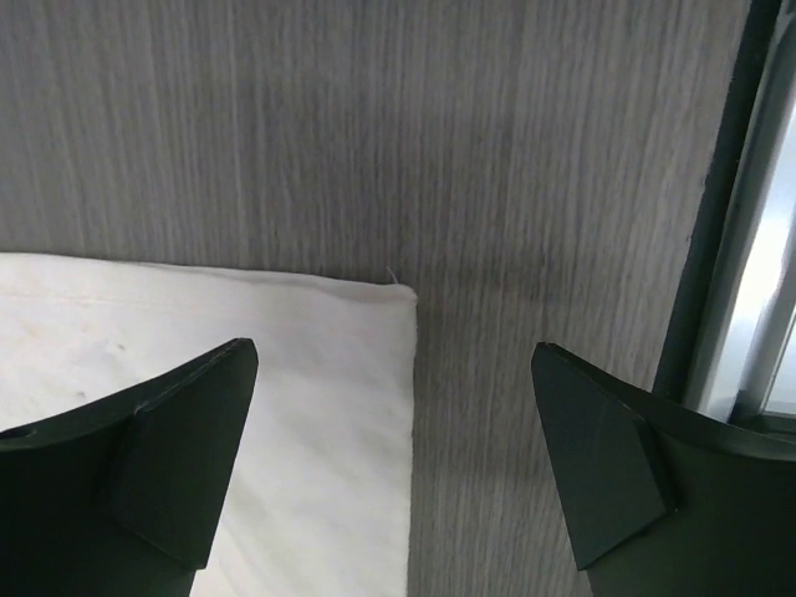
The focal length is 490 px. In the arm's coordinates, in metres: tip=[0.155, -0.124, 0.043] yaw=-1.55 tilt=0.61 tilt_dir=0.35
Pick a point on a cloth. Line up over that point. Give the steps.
Cloth: at (314, 525)
Where the gripper would land: (410, 322)
Gap right in the image ≈ -0.042 m
Gap up in the image ≈ -0.098 m
Image right, in the arm's axes = (cos(yaw), sin(yaw)) = (cos(-1.55), sin(-1.55)) = (0.021, -1.000)
Image up, in the arm's axes = (-sin(yaw), cos(yaw)) = (1.000, 0.021)
Move = gap right × image right + gap up × image up = -0.042 × (0.021, -1.000) + (-0.098) × (1.000, 0.021) = (-0.099, 0.040) m
Target = tip + move = (0.155, -0.124) + (-0.099, 0.040) = (0.056, -0.084) m
Distance to move = √((-0.099)² + 0.040²) = 0.107 m
Lined up before the move (within 0.02 m)? 0.107 ≥ 0.02, so no
